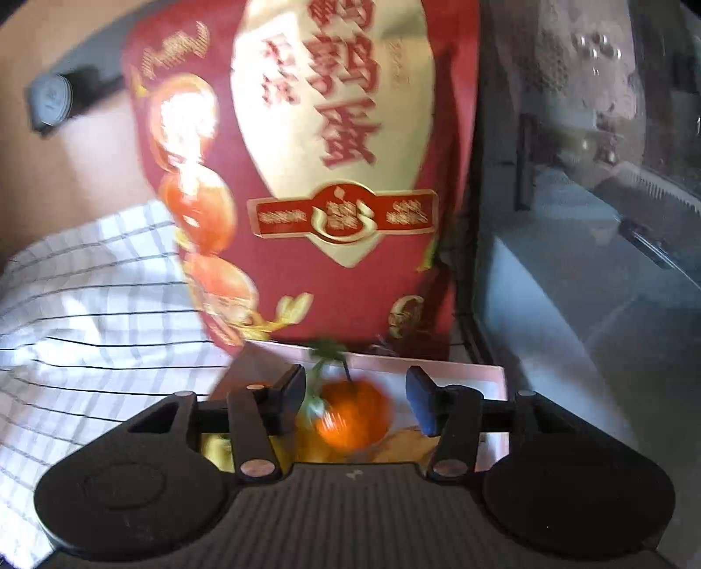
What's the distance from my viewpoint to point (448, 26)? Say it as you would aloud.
one hundred thirty-four millimetres
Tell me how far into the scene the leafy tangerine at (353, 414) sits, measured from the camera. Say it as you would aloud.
one hundred eighty-six millimetres
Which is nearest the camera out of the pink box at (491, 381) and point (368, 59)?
point (368, 59)
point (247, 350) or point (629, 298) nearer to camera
point (629, 298)
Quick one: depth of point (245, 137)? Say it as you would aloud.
one hundred seventy-five millimetres
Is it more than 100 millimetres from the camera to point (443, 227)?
yes
